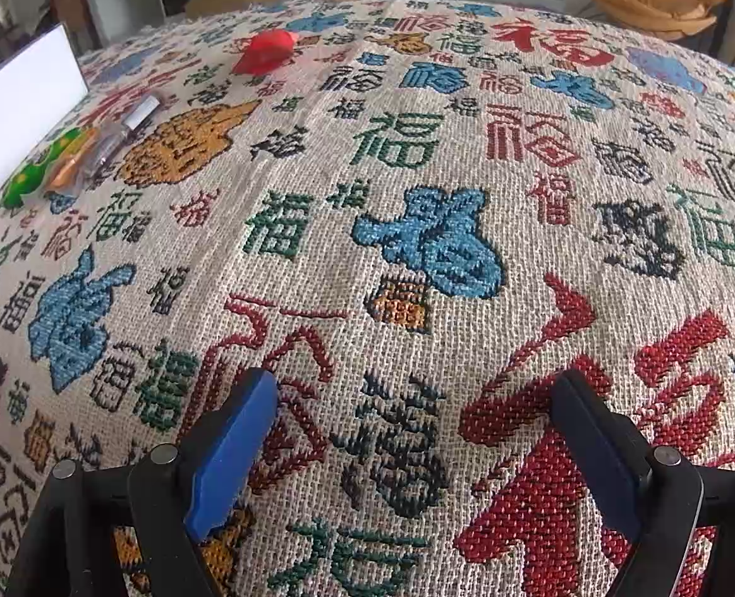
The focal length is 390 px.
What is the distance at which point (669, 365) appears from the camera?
0.358 ft

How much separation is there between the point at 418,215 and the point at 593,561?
0.145 m

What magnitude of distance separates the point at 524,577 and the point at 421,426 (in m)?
0.057

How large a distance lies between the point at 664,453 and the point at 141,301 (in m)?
0.188

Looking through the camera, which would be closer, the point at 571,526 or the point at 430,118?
the point at 571,526

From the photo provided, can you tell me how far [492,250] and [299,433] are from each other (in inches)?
3.85

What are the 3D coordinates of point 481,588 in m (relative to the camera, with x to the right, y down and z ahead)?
(0.028, 0.080, 0.082)

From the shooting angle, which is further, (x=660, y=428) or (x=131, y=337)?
(x=131, y=337)

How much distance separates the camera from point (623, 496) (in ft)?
0.196

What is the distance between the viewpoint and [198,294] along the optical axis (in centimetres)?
14.8

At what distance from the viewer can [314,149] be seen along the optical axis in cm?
19.5

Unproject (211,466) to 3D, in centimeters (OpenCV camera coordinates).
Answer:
(-3.4, 3.6, 7.3)

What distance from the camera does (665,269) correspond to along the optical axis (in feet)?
0.432

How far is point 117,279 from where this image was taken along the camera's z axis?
160 mm

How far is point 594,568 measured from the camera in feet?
0.258

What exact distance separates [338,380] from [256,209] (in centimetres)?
9.4

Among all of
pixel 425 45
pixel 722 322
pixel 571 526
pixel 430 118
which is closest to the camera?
pixel 571 526

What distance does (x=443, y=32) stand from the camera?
288mm

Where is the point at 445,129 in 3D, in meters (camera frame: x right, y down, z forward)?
(0.042, -0.093, 0.197)

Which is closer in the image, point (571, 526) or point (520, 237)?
point (571, 526)

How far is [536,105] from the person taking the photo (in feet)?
0.672

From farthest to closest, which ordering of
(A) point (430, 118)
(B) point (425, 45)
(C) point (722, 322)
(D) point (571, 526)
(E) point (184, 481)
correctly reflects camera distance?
1. (B) point (425, 45)
2. (A) point (430, 118)
3. (C) point (722, 322)
4. (D) point (571, 526)
5. (E) point (184, 481)

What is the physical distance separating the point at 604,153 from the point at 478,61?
134 mm
